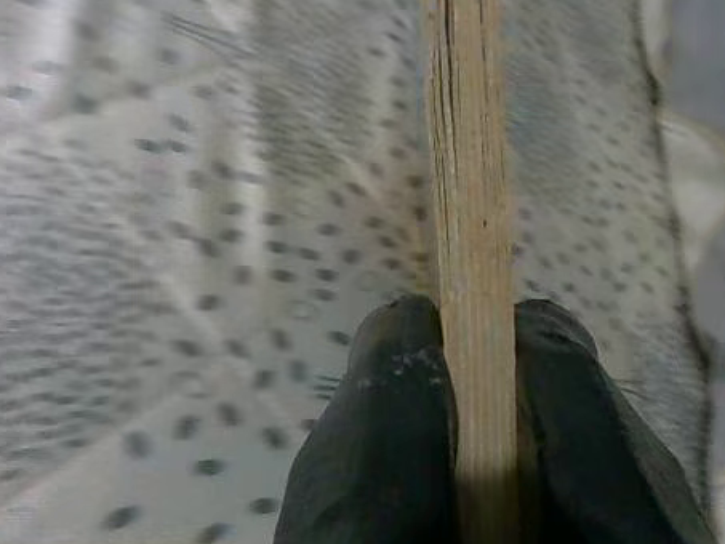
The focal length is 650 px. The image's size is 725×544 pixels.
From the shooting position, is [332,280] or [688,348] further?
[688,348]

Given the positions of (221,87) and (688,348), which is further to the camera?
(688,348)

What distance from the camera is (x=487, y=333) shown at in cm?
7.0

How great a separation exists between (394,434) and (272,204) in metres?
0.211

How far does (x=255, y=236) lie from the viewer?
0.255 meters

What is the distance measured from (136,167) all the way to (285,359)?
0.088m

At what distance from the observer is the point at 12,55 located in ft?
0.795

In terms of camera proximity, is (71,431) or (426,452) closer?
(426,452)

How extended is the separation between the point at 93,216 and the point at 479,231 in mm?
189

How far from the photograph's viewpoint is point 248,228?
0.256 metres

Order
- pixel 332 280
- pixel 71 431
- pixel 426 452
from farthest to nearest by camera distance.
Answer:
pixel 332 280 > pixel 71 431 > pixel 426 452

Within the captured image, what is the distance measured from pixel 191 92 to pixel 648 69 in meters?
0.352

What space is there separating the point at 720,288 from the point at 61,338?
1.058 feet

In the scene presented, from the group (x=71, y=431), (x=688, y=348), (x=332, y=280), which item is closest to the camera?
(x=71, y=431)

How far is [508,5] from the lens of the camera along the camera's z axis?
0.408m

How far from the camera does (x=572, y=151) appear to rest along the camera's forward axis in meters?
0.382

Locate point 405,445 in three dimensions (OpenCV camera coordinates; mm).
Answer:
(4, 16, 61)

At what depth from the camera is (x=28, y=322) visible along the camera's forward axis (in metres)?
0.208

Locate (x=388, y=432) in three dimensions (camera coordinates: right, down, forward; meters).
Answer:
(0.003, 0.015, 0.062)

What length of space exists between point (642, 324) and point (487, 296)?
313mm

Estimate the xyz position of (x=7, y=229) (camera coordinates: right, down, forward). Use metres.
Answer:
(-0.112, -0.013, 0.217)

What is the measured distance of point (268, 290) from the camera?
9.78 inches

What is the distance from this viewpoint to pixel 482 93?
7.9 centimetres
